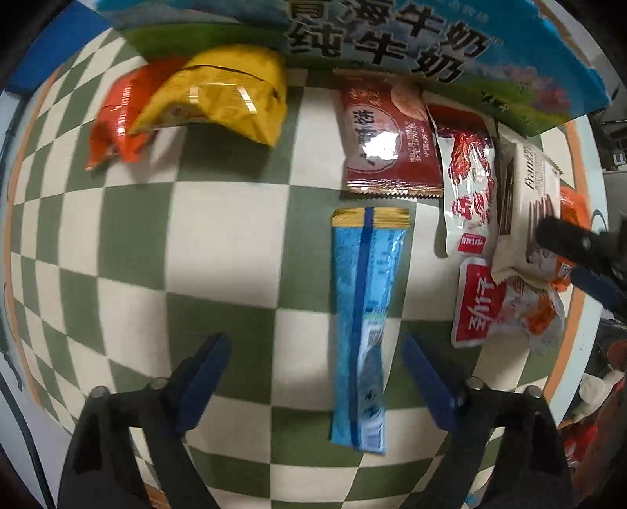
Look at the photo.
is pixel (138, 113) more distant from the lens than pixel (481, 376)
(A) No (B) Yes
(A)
Estimate the distance from the camera to pixel (187, 159).
(A) 85 mm (B) 128 mm
(B)
How far is pixel (175, 223) located from pixel (140, 209)?
(A) 50 mm (B) 74 mm (C) 34 mm (D) 23 mm
(C)
If I drew a straight line from pixel (240, 370) to pixel (406, 89), how long would it be?
(A) 458 mm (B) 218 mm
(B)
Distance of pixel (187, 159) relative to pixel (481, 376)?
(A) 132 mm (B) 273 mm
(B)
Depth reading at pixel (240, 370)?
(A) 65 mm (B) 29 mm (C) 142 mm (D) 313 mm
(C)
How far does the camera sit from pixel (140, 209)?
(A) 413 mm (B) 232 mm (C) 131 mm (D) 73 mm
(C)
Find the distance between pixel (175, 223) and the camera.
(A) 132 mm (B) 84 mm (C) 210 mm
(A)
